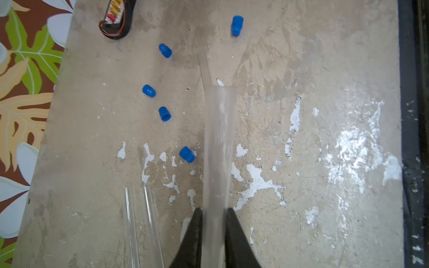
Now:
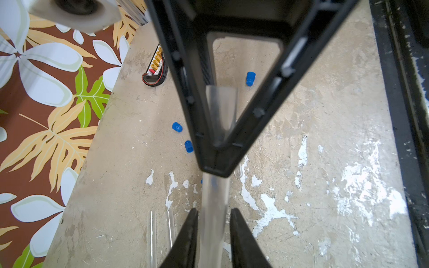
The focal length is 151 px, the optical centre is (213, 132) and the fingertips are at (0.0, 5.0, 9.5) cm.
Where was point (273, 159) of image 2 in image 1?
[261, 125]
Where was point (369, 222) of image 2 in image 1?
[360, 189]
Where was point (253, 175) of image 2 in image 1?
[238, 144]
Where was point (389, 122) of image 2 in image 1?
[397, 78]
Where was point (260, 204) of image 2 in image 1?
[245, 175]
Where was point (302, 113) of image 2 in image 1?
[297, 70]
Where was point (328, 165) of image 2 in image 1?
[322, 131]
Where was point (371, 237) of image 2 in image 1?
[360, 204]
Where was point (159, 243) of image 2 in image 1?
[138, 219]
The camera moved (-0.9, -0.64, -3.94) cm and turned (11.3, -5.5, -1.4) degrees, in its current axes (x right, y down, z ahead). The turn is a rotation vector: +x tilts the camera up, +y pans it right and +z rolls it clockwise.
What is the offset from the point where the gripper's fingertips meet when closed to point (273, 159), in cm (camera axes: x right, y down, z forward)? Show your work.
In image 1: (261, 125)
Lens distortion: small
Without the rotation = (261, 125) rotated by (-11.3, 5.5, 1.4) degrees = (278, 157)
Shift in x = 278 − 273 = 5 px, too small to triangulate
Estimated depth ≈ 22.5 cm
Right of the camera ≈ 8.9 cm
Down from the camera ≈ 3.8 cm
Offset = (right, down, depth) − fingertips = (8.9, 3.8, 22.5) − (0.0, 5.0, 9.5) = (8.9, -1.2, 13.0) cm
Between the fingers? no
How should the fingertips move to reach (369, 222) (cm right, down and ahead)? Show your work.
In image 1: (360, 189)
Lens distortion: small
Without the rotation = (360, 189) rotated by (-11.3, 5.5, 1.4) degrees = (409, 241)
Shift in x = 409 − 369 = 40 px
Pixels from centre = 409 − 213 = 196 px
Depth = (focal length × move right − pixels from centre × move ahead) / shift = (151 × (-0.9) − 196 × (-3.94)) / 40 = (-135.9 − (-772.24)) / 40 = 636.34 / 40 = 15.9 cm
Right of the camera ≈ 16.5 cm
Down from the camera ≈ 9.0 cm
Offset = (right, down, depth) − fingertips = (16.5, 9.0, 15.9) − (0.0, 5.0, 9.5) = (16.5, 4.0, 6.4) cm
Between the fingers? no
